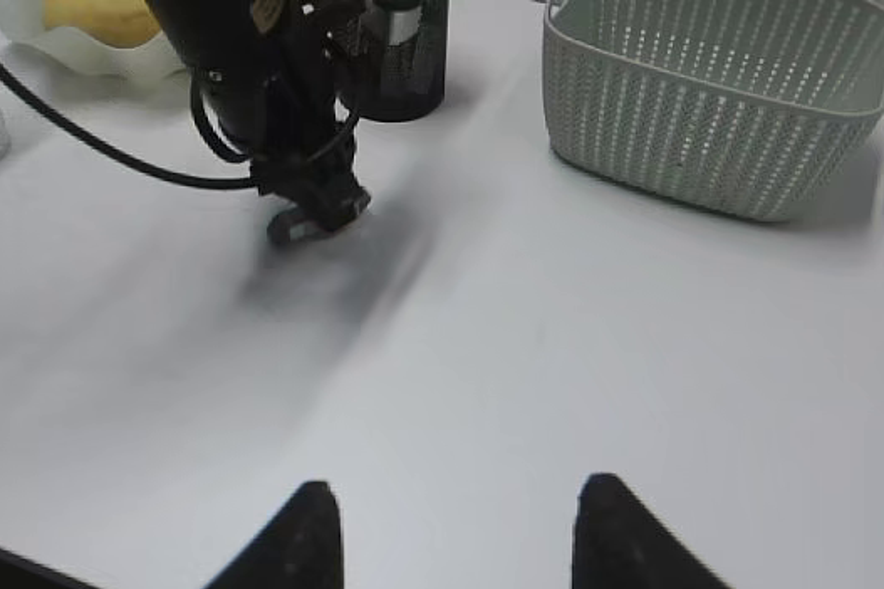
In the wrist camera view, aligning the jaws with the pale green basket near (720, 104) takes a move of 14.3 cm right and 2.1 cm up.
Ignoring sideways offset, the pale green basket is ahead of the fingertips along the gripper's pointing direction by 35.5 cm.
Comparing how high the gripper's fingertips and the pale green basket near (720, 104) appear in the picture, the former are lower.
